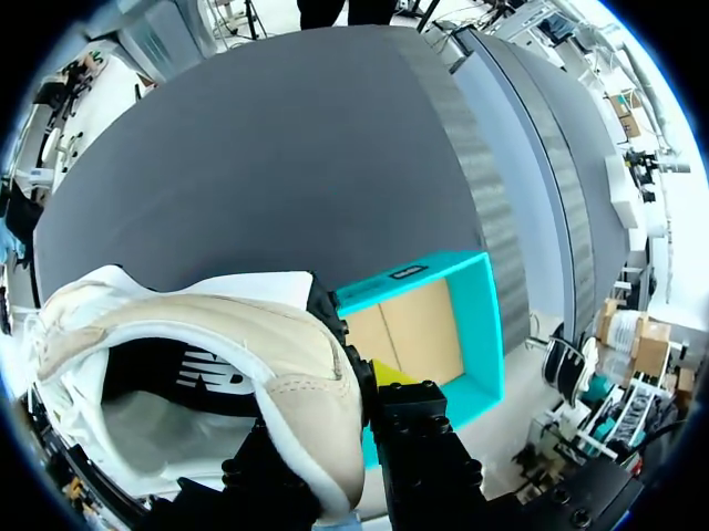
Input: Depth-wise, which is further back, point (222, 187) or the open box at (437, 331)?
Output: the open box at (437, 331)
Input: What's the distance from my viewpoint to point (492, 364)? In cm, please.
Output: ~35.0cm
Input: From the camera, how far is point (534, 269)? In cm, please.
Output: ~72.6cm
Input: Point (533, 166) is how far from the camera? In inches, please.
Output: ~22.3in
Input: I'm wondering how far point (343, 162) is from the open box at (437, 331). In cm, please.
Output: ~37.6cm
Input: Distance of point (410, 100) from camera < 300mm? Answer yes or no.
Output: no
